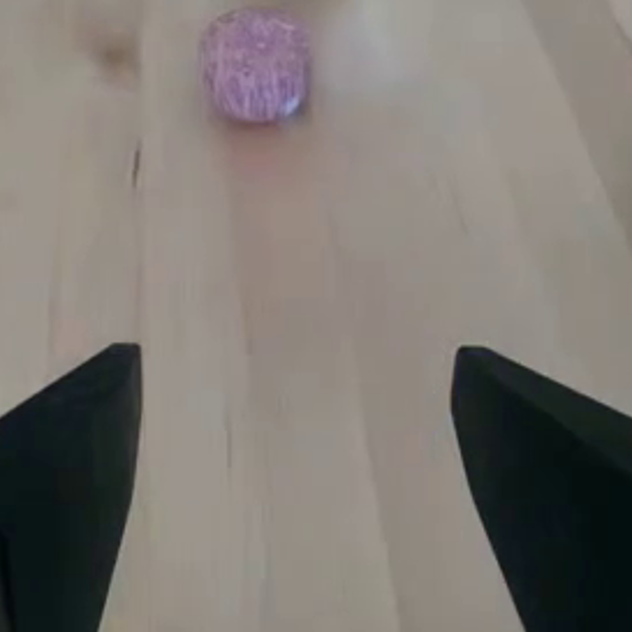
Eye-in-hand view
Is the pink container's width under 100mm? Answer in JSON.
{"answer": true}

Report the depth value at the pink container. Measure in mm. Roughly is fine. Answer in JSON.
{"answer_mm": 400}

